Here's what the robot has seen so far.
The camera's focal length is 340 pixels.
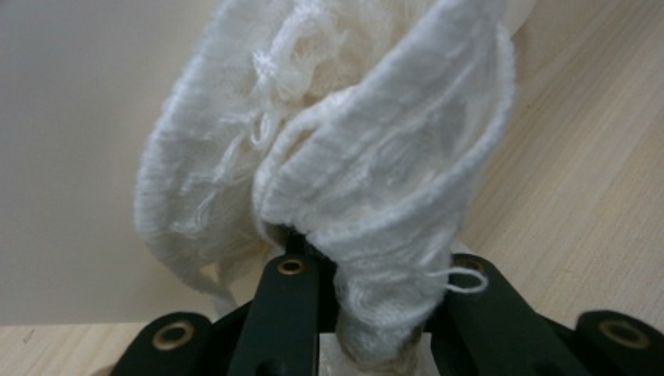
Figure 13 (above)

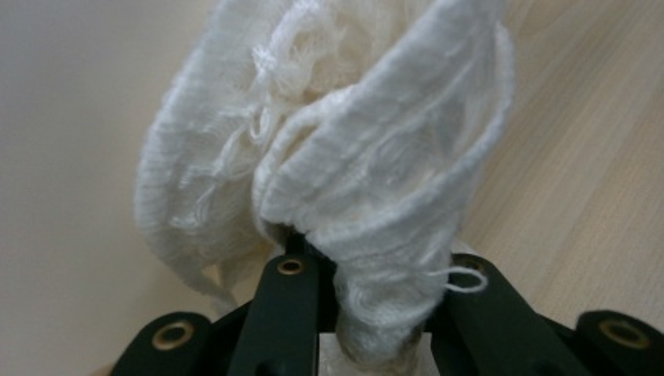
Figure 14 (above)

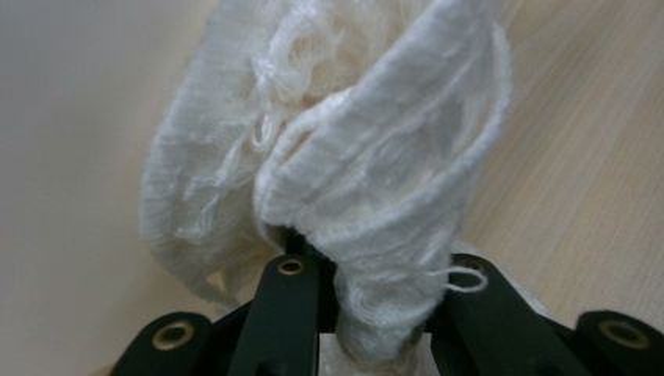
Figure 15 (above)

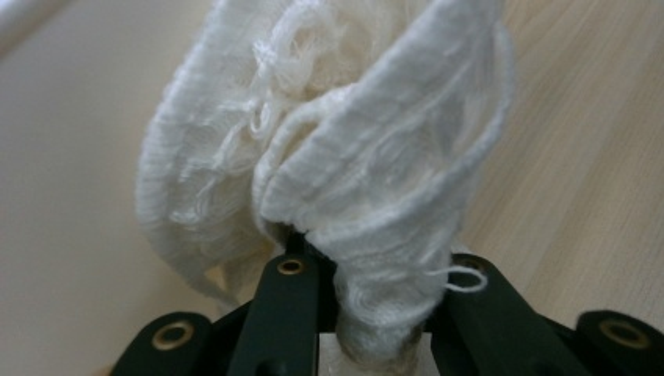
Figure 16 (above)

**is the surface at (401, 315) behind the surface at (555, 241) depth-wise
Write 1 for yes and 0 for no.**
0

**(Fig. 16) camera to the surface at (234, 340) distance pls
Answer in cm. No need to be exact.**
around 7 cm

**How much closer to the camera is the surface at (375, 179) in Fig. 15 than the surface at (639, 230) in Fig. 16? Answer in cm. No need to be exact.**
8 cm

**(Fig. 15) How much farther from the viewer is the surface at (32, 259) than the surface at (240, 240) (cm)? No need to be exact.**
around 12 cm

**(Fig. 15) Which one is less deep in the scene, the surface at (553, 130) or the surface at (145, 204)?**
the surface at (145, 204)

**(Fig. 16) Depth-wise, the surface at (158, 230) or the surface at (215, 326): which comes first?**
the surface at (215, 326)

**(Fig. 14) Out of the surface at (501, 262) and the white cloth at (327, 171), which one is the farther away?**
the surface at (501, 262)

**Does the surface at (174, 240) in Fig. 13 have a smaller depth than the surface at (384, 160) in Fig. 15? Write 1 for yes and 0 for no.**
0

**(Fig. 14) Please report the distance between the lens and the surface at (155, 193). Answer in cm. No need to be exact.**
around 8 cm

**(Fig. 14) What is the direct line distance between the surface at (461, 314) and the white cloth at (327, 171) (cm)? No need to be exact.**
around 4 cm

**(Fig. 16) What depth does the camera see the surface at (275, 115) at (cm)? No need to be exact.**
around 7 cm

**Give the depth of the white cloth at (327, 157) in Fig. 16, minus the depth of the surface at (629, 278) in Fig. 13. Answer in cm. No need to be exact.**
-7 cm

